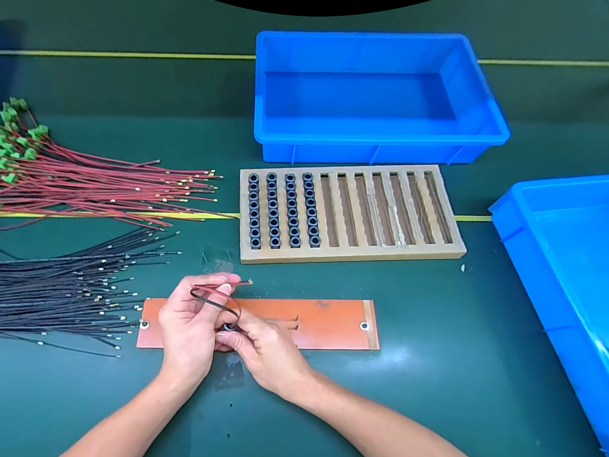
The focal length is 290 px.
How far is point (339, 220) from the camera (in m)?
0.475
